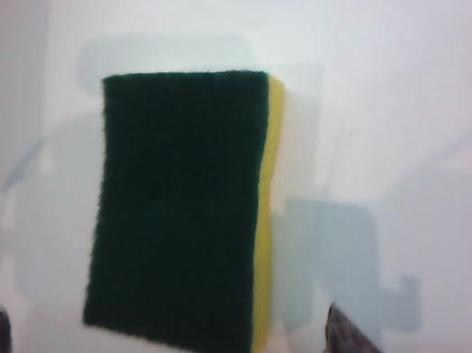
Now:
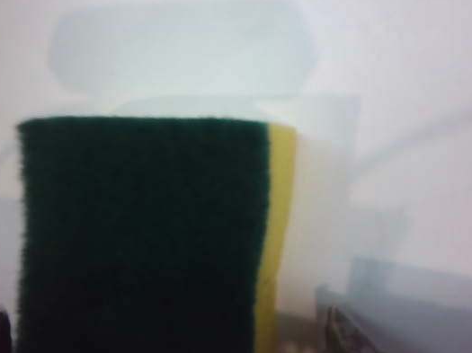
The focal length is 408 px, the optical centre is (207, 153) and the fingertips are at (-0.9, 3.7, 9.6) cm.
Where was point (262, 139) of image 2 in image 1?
[265, 83]
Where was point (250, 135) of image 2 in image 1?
[257, 81]
